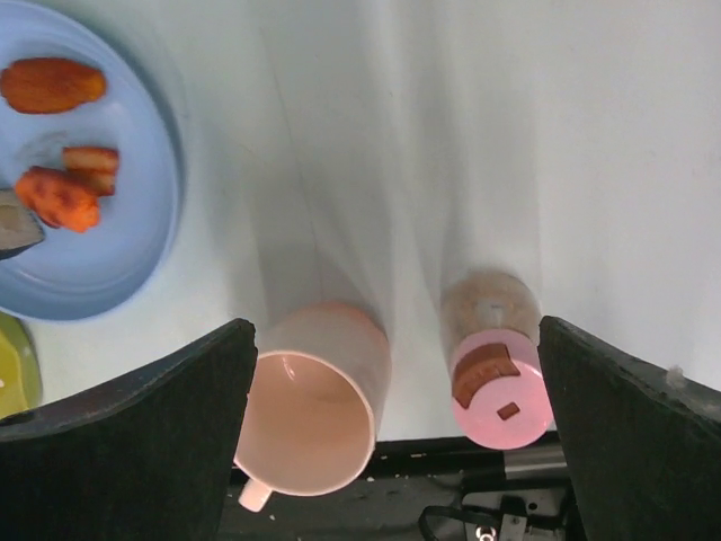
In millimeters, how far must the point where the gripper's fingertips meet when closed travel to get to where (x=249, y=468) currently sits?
169

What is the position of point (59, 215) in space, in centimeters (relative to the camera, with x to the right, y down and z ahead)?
(-18.4, -3.3, 31.1)

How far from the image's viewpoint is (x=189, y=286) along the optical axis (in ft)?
1.140

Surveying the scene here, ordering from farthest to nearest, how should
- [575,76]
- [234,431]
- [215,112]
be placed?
[215,112] → [575,76] → [234,431]

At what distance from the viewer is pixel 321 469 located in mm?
277

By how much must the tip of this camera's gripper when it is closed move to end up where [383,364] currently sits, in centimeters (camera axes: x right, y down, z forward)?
(0.3, 4.0, 15.0)

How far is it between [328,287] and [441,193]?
0.320 ft

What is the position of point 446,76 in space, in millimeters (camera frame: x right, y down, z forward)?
(50, -113, 279)

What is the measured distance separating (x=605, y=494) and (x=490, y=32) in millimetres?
250

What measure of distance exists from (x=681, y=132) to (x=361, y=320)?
0.719ft

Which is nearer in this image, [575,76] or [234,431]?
[234,431]

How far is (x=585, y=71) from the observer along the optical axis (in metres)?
0.263

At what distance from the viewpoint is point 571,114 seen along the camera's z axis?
27.0 cm

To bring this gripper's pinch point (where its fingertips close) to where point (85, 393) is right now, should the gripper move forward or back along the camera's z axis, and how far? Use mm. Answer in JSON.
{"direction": "back", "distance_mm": 58}

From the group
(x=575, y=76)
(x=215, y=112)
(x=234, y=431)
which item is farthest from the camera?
(x=215, y=112)

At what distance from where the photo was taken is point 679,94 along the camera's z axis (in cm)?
25.7

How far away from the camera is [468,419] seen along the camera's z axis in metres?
0.216

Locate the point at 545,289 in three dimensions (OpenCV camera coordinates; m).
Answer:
(0.118, 0.012, 0.300)

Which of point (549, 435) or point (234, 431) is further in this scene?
point (549, 435)

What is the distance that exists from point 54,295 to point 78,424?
13.14 inches

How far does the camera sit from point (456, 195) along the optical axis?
296 millimetres

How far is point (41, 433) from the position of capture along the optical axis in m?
0.065

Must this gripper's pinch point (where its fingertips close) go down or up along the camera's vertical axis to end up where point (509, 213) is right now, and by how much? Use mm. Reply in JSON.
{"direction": "up", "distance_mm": 53}

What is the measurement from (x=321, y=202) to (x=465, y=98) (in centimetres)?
10.9

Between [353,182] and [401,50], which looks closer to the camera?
[401,50]

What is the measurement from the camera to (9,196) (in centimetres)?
33.8

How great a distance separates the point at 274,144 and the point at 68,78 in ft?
0.423
